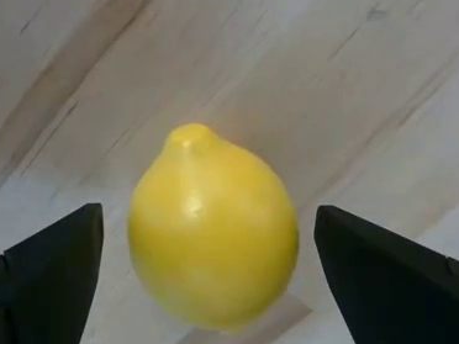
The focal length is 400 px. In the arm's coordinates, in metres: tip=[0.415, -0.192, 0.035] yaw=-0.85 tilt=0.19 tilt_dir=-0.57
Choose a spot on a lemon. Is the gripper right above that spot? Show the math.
Lemon: at (213, 241)
Spot straight below the gripper: (208, 225)
Gap right in the image ≈ -0.005 m
Gap up in the image ≈ 0.007 m (measured parallel to the ground, though from here the point appears below the landing spot)
Image right, in the arm's axes = (cos(yaw), sin(yaw)) = (cos(-0.85), sin(-0.85)) = (0.660, -0.751)
Image up, in the arm's axes = (-sin(yaw), cos(yaw)) = (0.751, 0.660)
Move = gap right * image right + gap up * image up = -0.005 * (0.660, -0.751) + 0.007 * (0.751, 0.660) = (0.002, 0.008) m
New position = tip + move = (0.415, -0.192) + (0.002, 0.008) = (0.417, -0.184) m
Length of the move = sqrt(0.002^2 + 0.008^2) = 0.008 m
Lined up (within 0.02 m)? 0.008 < 0.02, so yes
